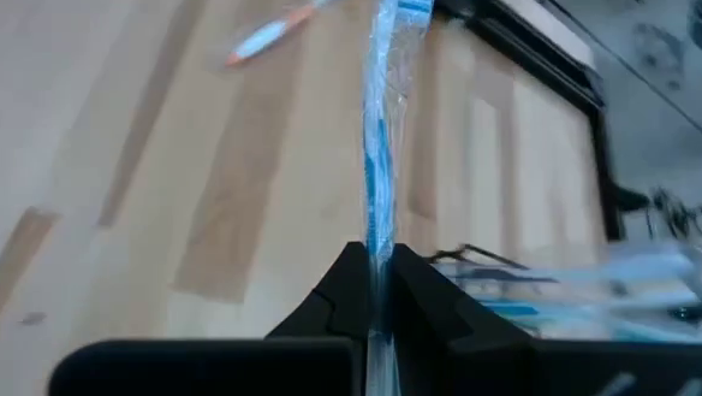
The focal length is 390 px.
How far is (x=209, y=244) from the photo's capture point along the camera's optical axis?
25.5 cm

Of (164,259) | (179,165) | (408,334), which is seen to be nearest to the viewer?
(408,334)

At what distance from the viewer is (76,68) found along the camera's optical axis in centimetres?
23.7

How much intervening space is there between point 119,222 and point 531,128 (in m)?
0.499

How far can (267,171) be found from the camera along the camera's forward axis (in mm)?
292

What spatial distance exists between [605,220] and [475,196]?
0.279 m

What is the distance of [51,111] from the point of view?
223 mm

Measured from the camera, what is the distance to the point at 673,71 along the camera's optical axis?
4073 mm

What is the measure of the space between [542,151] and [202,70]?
1.448 ft

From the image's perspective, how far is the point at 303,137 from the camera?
0.319m

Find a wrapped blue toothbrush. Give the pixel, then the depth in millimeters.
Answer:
[379,143], 104 millimeters

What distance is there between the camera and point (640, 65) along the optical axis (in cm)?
359.4

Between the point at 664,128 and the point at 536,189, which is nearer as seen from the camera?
the point at 536,189

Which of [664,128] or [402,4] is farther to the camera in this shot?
[664,128]

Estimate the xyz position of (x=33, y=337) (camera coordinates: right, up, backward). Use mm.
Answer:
(-162, -71, -193)

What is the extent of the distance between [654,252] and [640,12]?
5136 mm

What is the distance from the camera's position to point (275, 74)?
320mm

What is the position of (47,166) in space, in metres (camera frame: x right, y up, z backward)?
(-0.173, 0.018, -0.215)
